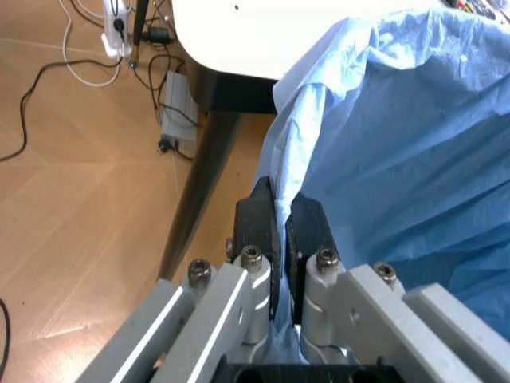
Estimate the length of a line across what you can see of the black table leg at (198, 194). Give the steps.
Actual size ≈ 4.1 cm
Endpoints: (184, 190), (208, 198)
Size in pixels = √((208 - 184)² + (198 - 190)²) = 25 px
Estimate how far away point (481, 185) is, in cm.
18.6
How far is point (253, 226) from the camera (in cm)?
10.4
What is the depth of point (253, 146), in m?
1.21
